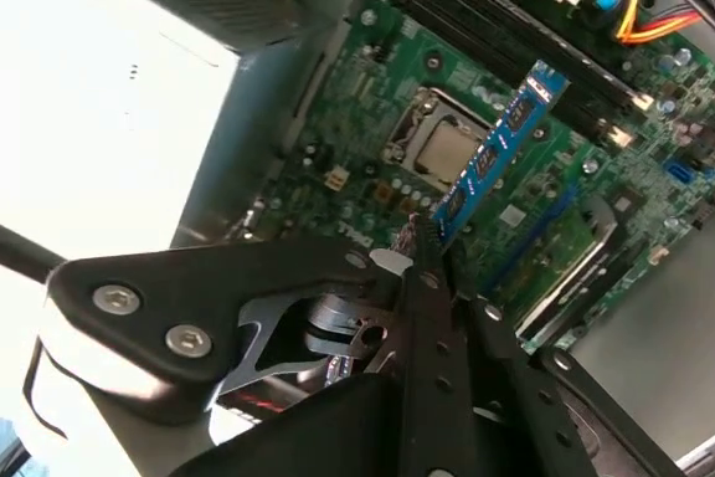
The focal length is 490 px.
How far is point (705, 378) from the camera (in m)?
0.256
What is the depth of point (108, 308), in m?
0.073
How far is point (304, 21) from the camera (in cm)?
24.1
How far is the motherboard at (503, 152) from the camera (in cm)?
30.9
